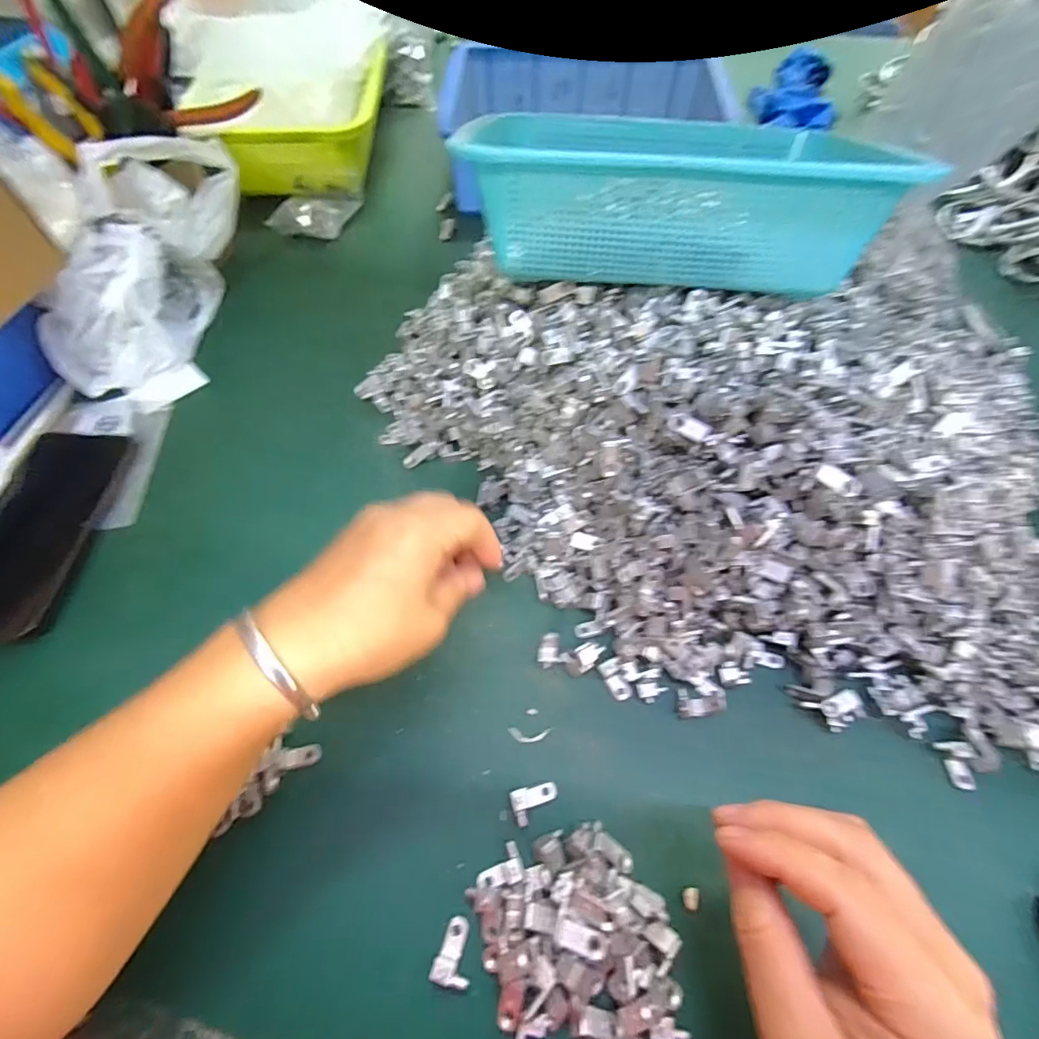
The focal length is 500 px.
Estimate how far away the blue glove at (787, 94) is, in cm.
64.3
